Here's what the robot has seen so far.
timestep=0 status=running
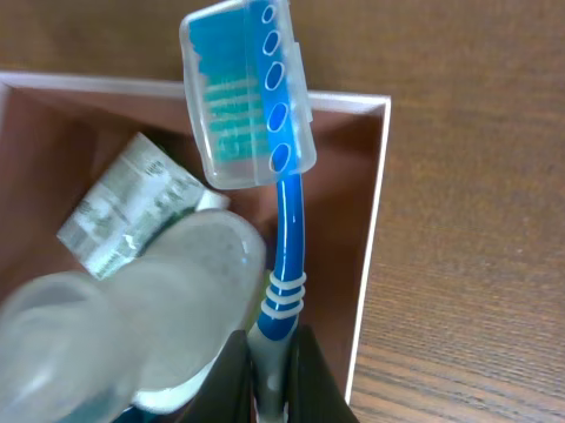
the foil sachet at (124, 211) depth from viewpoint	221 millimetres
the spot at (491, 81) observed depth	233 millimetres
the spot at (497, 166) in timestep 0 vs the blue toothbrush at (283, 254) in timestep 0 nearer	the blue toothbrush at (283, 254) in timestep 0
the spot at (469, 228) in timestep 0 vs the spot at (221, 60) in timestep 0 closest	the spot at (221, 60) in timestep 0
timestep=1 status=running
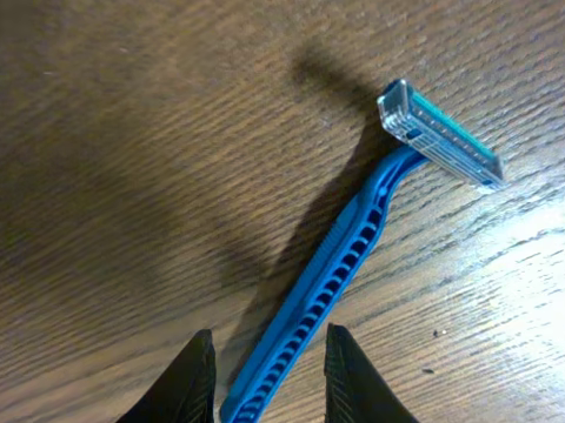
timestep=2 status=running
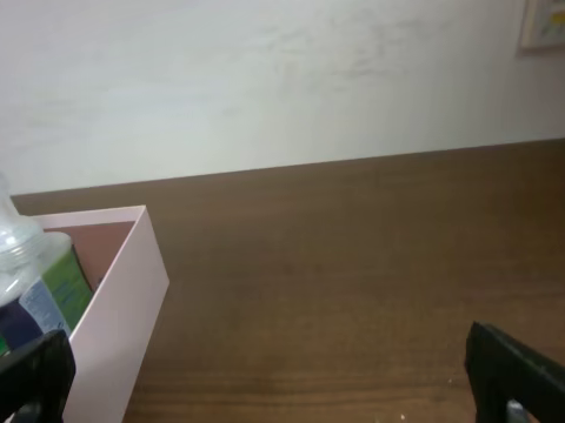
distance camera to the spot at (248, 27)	524 millimetres
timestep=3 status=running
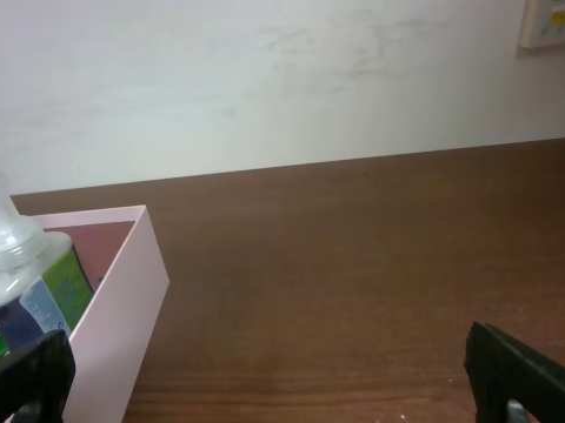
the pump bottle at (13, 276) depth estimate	242 millimetres
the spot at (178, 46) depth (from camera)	533 millimetres
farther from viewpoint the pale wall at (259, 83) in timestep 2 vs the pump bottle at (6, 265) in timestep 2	the pale wall
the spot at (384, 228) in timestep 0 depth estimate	232 millimetres
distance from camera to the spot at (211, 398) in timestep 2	271 millimetres
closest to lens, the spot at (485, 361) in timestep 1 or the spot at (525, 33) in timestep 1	the spot at (525, 33) in timestep 1
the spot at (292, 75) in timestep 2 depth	558 millimetres
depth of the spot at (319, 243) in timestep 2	429 millimetres
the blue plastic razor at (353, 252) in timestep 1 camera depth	109 millimetres
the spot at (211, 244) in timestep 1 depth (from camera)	118 millimetres
